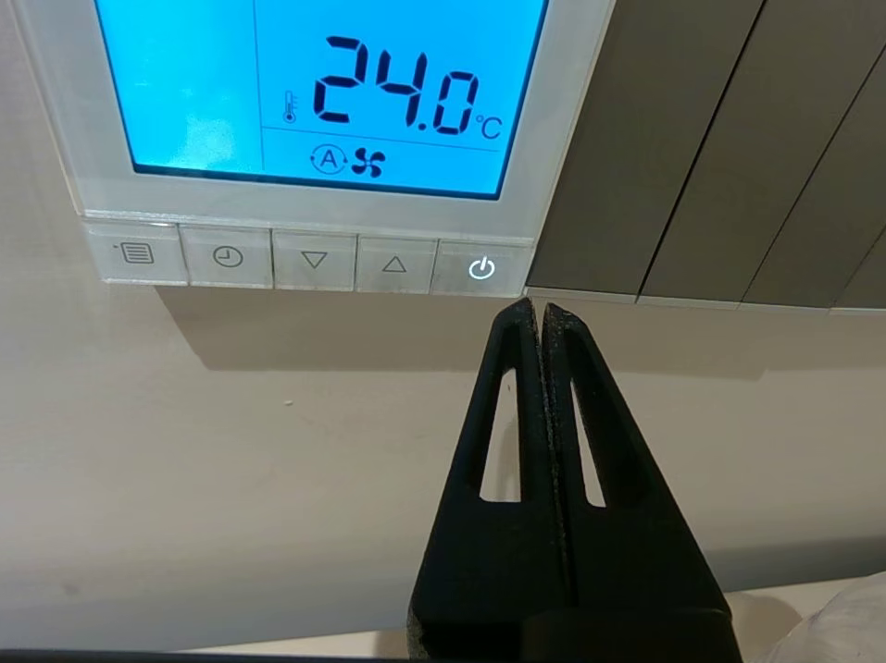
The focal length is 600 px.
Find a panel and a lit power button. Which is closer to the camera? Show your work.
Panel: at (81, 140), depth ~ 9.9 cm
Lit power button: at (481, 270), depth ~ 13.2 cm
Comparison: 9.9 < 13.2
Closer: panel
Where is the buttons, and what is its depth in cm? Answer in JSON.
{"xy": [313, 260], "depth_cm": 12.3}
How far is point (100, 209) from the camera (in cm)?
10.8
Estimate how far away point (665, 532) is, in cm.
7.8
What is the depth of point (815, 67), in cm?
11.6
